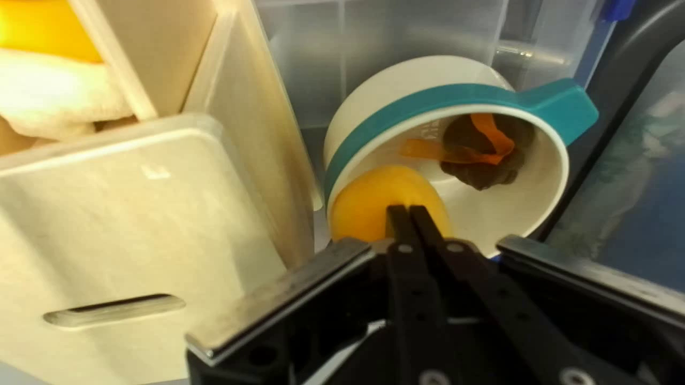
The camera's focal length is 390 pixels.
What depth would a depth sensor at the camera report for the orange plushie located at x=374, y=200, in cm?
17.6 centimetres

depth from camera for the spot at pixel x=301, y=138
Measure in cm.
23.3 centimetres

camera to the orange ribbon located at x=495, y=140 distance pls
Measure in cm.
21.2 centimetres

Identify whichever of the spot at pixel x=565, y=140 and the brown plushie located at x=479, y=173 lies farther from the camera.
the brown plushie located at x=479, y=173

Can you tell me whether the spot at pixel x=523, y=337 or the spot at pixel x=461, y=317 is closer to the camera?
the spot at pixel x=523, y=337

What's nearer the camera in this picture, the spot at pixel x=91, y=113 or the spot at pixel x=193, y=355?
the spot at pixel x=193, y=355

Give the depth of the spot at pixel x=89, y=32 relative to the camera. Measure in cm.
9.1 centimetres

